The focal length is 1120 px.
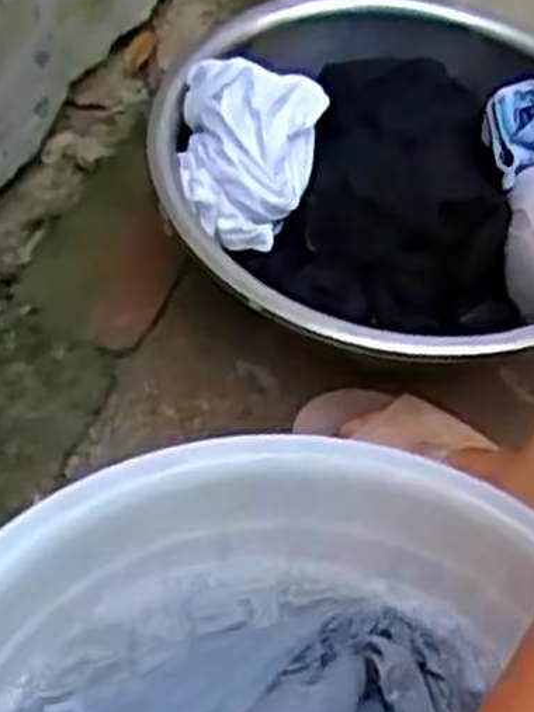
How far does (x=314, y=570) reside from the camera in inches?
25.02

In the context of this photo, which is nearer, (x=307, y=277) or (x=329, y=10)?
(x=307, y=277)

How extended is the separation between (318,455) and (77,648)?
0.531 ft

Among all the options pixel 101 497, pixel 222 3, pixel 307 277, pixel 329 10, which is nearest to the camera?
pixel 101 497

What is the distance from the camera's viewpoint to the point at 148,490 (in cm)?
58.0

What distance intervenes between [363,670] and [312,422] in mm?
230

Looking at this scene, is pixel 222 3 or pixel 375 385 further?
pixel 222 3

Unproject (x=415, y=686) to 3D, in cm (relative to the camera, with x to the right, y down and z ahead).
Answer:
(7.9, 17.7, 59.4)

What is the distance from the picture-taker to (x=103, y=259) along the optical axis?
902 millimetres

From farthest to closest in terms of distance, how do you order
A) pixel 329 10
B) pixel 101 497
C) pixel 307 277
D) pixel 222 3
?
pixel 222 3 → pixel 329 10 → pixel 307 277 → pixel 101 497

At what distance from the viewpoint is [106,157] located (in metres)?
0.973

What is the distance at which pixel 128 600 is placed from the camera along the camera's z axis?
0.610 metres

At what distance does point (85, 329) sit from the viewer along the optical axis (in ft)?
2.816

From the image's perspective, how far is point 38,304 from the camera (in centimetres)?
86.2

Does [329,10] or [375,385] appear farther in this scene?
[329,10]

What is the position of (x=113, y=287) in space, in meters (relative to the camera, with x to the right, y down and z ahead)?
(-0.120, -0.053, 0.888)

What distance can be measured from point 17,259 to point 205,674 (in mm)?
451

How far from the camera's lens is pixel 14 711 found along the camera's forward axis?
568mm

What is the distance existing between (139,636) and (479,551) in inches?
7.37

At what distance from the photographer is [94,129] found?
1013 mm

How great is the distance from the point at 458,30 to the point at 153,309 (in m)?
0.345

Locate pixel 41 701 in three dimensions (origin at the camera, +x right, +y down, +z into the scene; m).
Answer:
(-0.115, 0.176, 0.572)

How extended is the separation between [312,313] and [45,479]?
0.221 metres
